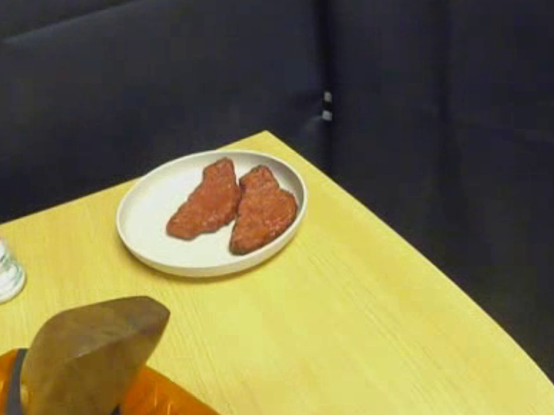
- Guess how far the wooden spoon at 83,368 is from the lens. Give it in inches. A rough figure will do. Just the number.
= 3
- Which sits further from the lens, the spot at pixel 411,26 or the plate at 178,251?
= spot at pixel 411,26
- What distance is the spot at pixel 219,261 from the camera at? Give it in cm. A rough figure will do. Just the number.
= 44
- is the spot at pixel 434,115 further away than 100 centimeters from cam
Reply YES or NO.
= NO.
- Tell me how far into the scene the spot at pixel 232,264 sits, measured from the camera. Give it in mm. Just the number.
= 412
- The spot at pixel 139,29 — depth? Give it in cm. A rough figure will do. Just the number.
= 60
